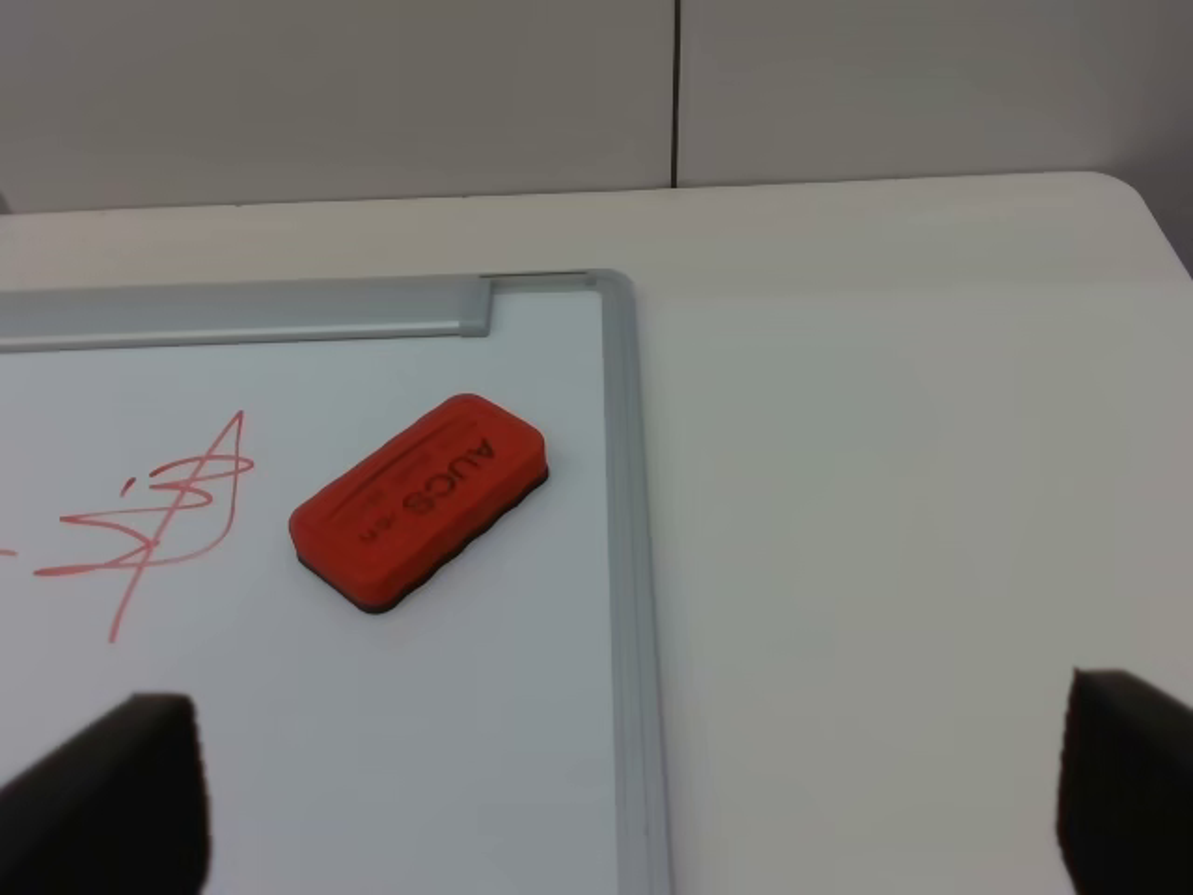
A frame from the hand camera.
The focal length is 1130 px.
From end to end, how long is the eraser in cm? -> 10 cm
